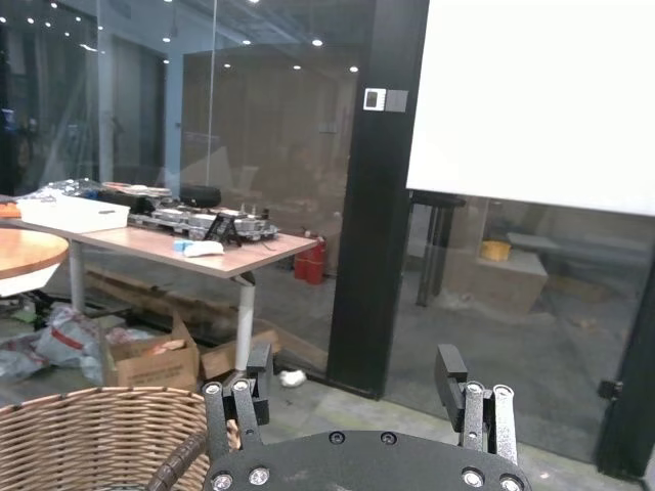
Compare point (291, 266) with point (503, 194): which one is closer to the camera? Point (503, 194)
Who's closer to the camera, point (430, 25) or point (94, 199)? Point (430, 25)
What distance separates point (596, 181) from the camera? 1.44 m
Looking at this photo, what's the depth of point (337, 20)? 1.72 m
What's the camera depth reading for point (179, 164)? 2.22 m
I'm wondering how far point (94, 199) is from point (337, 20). 1.35 m
